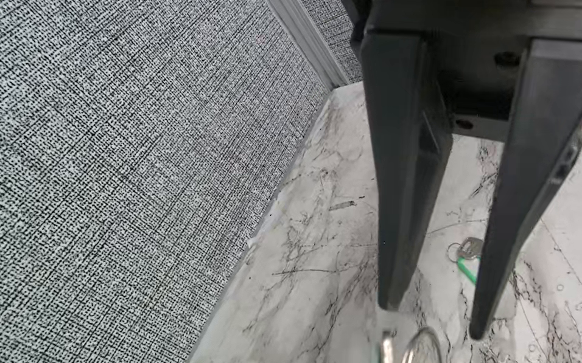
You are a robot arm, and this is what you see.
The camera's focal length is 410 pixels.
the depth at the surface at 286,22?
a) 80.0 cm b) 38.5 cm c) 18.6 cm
a

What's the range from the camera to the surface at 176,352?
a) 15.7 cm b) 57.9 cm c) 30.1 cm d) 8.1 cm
b

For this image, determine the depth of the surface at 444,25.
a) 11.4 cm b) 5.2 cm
a

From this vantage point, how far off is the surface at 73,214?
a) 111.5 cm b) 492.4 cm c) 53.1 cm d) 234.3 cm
c

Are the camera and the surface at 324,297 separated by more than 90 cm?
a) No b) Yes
a

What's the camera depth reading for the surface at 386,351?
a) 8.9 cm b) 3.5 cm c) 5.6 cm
a

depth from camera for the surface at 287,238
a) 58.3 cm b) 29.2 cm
a

